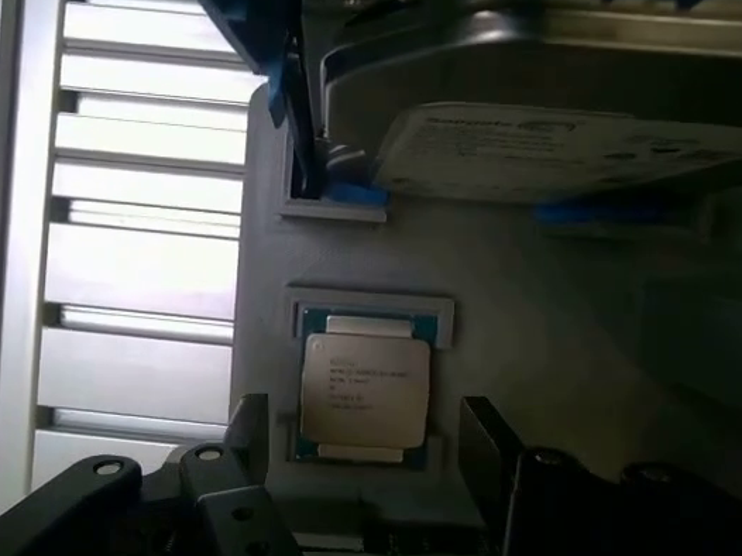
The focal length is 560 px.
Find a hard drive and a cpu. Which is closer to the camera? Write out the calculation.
Hard drive: at (531, 147), depth ~ 9.9 cm
Cpu: at (364, 384), depth ~ 18.6 cm
Depths: 9.9 < 18.6
Answer: hard drive
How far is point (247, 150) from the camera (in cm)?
19.8
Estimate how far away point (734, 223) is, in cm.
19.2
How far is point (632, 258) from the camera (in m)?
0.194
